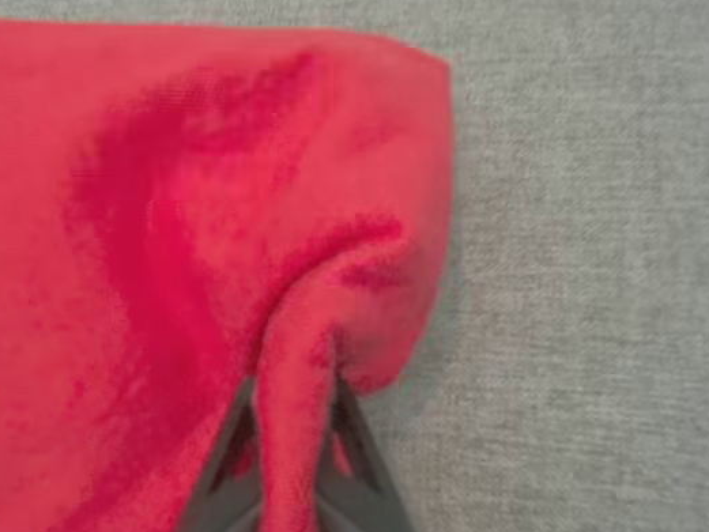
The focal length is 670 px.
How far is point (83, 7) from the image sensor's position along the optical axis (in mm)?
170

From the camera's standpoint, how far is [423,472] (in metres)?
0.12

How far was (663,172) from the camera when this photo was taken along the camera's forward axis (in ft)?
0.44

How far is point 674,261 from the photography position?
12.8 centimetres

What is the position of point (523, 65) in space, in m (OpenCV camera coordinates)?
(0.034, -0.040, 0.147)

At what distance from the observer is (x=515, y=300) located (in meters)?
0.13

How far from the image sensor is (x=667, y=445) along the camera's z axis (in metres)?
0.12

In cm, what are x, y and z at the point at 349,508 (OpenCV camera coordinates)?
(-0.1, 2.7, 7.3)

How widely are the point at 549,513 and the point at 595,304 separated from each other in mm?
38

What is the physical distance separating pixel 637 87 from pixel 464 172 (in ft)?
0.12

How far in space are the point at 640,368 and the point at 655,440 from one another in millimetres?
13

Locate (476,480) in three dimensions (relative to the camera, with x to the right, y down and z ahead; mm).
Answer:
(21, 37, 117)

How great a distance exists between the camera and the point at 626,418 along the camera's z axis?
0.12 metres

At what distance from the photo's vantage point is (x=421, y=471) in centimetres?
11.8

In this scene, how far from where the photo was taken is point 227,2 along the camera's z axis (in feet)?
0.54
